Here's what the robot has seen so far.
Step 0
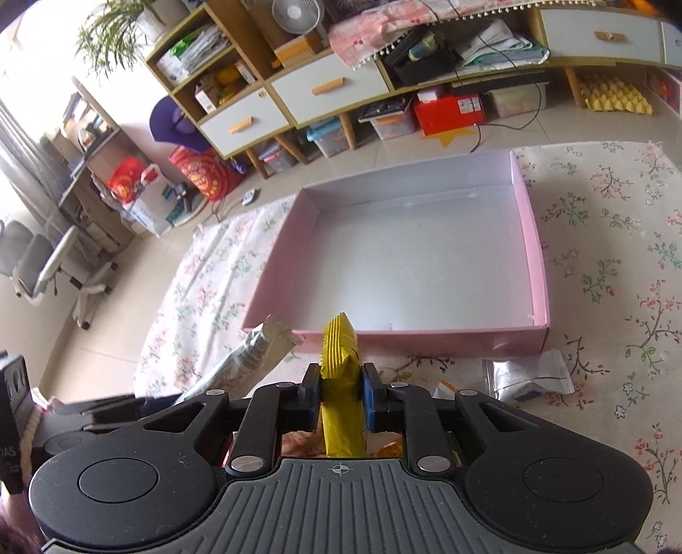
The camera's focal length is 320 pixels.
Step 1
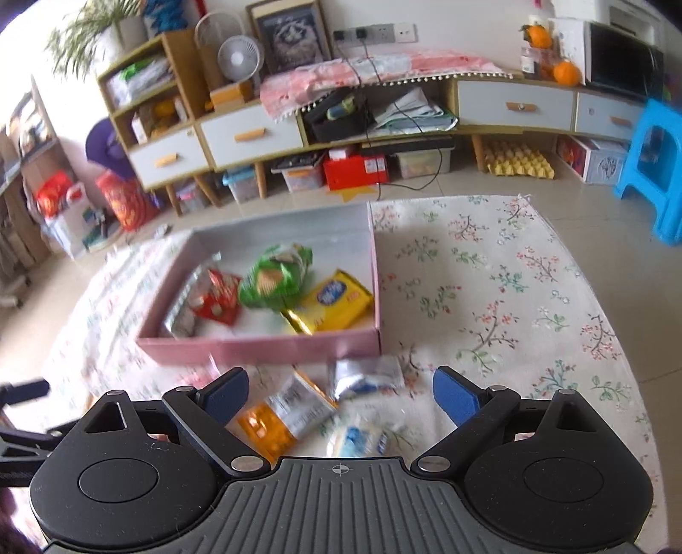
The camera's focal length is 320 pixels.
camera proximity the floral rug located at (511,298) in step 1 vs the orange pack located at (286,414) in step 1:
orange pack
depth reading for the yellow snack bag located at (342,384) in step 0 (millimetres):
111
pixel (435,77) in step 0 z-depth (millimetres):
782
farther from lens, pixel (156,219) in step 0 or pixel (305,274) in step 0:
pixel (156,219) in step 0
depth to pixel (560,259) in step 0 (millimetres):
226
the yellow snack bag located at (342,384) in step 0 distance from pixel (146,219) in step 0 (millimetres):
1905
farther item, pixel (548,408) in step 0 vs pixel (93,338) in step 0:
pixel (93,338) in step 0
